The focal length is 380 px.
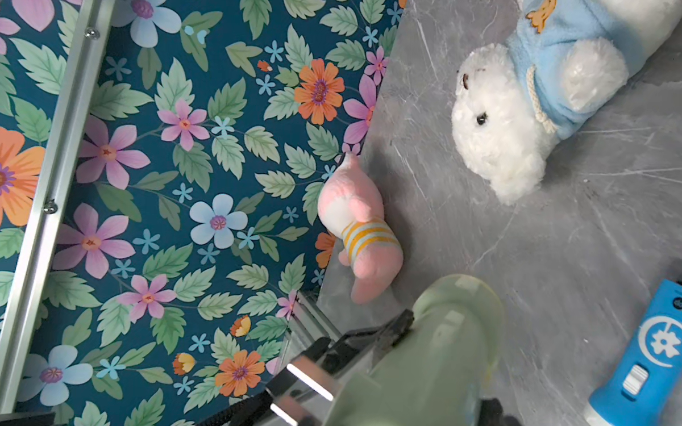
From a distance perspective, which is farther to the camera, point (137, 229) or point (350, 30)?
point (350, 30)

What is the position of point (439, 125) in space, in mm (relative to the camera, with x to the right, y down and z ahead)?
(138, -112, 512)

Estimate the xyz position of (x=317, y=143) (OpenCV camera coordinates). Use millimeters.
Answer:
(-35, -115, 694)

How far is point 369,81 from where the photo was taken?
71.3cm

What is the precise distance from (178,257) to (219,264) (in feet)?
0.200

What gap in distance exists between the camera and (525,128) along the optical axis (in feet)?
1.019

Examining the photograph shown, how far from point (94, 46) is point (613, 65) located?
0.537 m

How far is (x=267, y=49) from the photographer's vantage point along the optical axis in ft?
2.039

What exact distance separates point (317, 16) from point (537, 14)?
421mm

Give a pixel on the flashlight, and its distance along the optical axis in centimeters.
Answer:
[414, 408], 9.6 centimeters

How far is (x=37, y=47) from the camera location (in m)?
0.499

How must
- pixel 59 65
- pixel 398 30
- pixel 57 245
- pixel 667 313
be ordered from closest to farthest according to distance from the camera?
pixel 667 313 → pixel 59 65 → pixel 57 245 → pixel 398 30

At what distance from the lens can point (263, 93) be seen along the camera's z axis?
634mm

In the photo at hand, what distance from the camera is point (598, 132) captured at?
32.5 centimetres

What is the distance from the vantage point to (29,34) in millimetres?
491

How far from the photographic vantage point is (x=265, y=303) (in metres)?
0.723

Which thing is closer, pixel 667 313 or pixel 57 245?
pixel 667 313

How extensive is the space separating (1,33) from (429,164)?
50.3 cm
